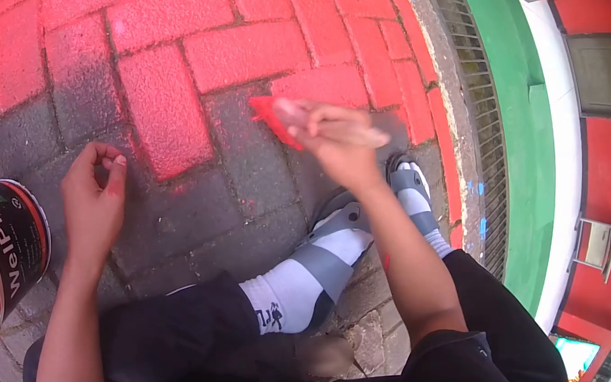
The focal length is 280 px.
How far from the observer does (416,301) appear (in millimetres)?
332

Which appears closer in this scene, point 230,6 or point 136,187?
point 136,187

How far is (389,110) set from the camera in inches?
22.27

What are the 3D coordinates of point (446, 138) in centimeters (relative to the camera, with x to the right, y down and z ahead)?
(38.3, -14.6, 67.9)

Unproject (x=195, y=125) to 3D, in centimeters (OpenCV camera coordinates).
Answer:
(-15.6, -9.7, 37.3)

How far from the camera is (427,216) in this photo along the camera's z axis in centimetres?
53.9

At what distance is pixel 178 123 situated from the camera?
36.1 cm

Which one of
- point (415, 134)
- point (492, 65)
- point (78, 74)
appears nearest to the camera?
point (78, 74)

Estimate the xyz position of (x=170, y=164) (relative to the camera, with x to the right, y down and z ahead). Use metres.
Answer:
(-0.188, -0.040, 0.357)

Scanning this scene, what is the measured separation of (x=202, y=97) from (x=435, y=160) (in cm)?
55.8

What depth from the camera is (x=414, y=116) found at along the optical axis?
60.6cm

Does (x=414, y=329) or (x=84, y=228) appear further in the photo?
(x=414, y=329)

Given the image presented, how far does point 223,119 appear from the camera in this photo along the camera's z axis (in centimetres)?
39.8

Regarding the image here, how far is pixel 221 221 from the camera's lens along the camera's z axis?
40.6cm

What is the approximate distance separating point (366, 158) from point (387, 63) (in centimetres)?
35.7

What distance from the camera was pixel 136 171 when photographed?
336 millimetres

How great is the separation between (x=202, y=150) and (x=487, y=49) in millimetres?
1119

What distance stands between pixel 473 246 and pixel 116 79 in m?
1.061

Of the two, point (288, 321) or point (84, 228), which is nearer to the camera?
point (84, 228)

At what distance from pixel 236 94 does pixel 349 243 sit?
0.930 feet

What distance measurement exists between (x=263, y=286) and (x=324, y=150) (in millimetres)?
205

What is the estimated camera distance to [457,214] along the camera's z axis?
730 mm

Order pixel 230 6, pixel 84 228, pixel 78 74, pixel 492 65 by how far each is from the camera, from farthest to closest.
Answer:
1. pixel 492 65
2. pixel 230 6
3. pixel 78 74
4. pixel 84 228
